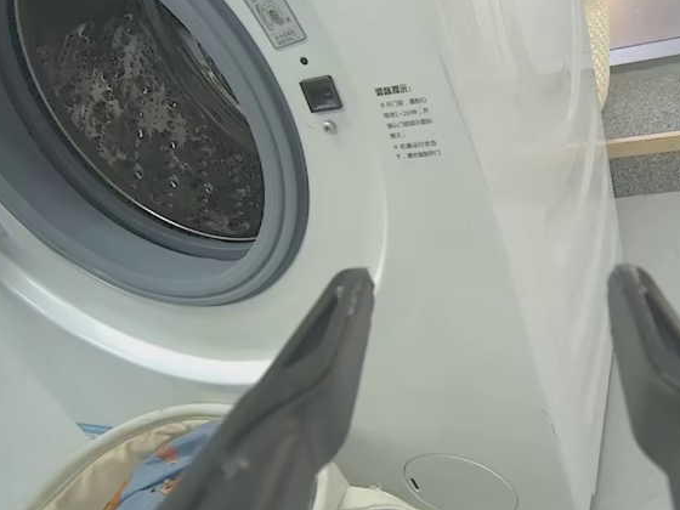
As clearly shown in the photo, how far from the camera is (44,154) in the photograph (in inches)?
23.10

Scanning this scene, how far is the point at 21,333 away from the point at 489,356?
48.0 cm

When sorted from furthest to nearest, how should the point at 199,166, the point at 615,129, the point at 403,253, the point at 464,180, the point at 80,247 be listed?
1. the point at 615,129
2. the point at 199,166
3. the point at 80,247
4. the point at 403,253
5. the point at 464,180

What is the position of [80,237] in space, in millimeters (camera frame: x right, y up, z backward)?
(-215, 17, -570)

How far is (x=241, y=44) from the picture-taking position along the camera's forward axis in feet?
1.18

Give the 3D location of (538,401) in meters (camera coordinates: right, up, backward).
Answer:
(0.137, -0.105, -0.413)

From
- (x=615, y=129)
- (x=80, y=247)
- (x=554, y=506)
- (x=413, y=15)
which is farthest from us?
(x=615, y=129)

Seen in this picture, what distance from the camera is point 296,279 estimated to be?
47.4cm

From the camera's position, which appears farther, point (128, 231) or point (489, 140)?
point (128, 231)

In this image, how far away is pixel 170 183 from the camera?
2.245 feet

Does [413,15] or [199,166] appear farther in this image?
[199,166]

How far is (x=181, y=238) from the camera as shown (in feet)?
1.98

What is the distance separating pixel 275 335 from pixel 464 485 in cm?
20.2

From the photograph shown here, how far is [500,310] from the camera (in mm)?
374

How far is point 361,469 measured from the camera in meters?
0.56

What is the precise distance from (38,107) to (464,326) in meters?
0.42

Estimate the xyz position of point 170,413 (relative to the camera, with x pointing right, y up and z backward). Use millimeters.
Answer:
(-146, -139, -596)

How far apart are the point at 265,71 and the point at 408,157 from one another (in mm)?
105

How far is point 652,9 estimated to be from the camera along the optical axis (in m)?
0.96

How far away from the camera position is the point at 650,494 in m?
0.52

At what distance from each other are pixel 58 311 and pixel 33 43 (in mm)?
238

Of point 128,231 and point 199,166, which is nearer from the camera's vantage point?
point 128,231

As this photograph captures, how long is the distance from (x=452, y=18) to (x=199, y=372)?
404 millimetres
